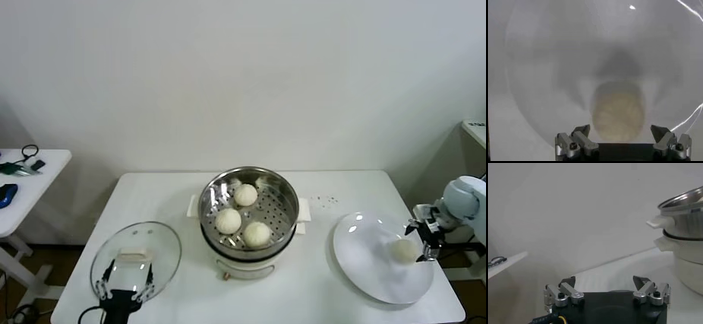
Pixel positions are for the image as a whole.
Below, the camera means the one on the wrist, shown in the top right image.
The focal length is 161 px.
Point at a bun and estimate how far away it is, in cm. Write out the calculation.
Pixel: (618, 112)
Edges: (592, 117), (643, 117)
Span in the image = 643 − 592 = 51 px
True span ≈ 8.5 cm
Depth = focal length × true span ÷ span in the image = 161 × 8.5 ÷ 51 = 26.8 cm
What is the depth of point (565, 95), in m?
0.259
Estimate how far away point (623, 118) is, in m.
0.263
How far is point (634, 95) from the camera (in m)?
0.269
